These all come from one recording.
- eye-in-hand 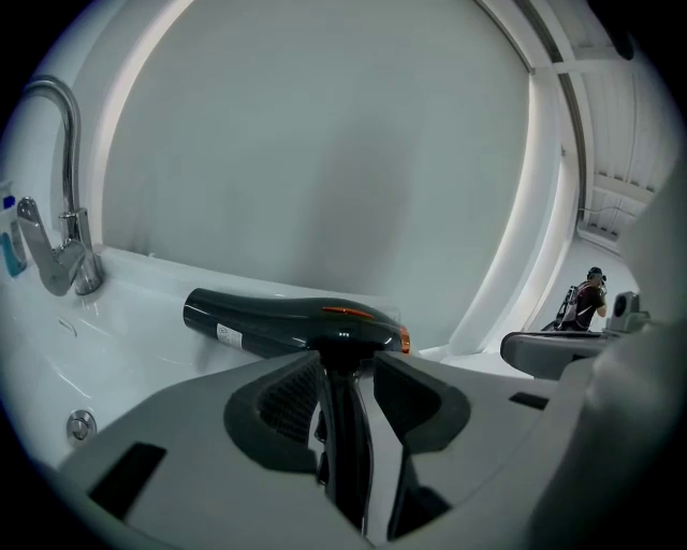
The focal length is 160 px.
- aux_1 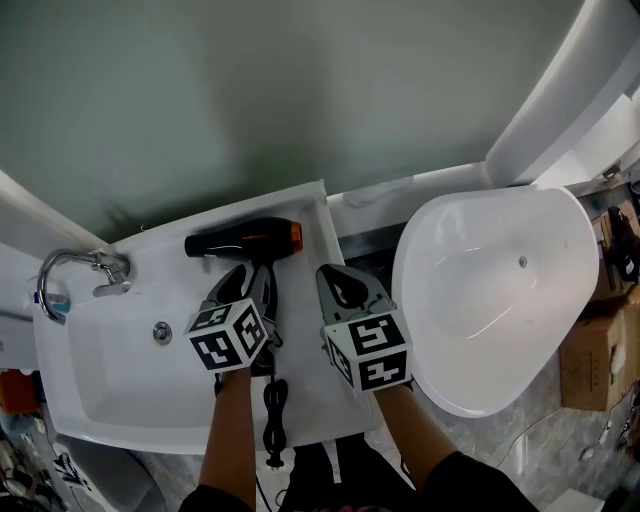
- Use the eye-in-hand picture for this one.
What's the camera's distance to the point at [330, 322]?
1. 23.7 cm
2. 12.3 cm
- 2
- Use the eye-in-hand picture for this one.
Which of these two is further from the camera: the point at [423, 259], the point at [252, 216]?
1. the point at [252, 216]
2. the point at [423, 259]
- 2
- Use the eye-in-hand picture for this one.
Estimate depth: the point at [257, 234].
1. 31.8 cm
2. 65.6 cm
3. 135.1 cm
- 1
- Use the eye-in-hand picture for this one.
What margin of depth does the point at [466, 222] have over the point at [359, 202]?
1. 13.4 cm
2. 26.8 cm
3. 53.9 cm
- 1
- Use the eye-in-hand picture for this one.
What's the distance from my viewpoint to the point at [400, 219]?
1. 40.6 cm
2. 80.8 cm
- 1
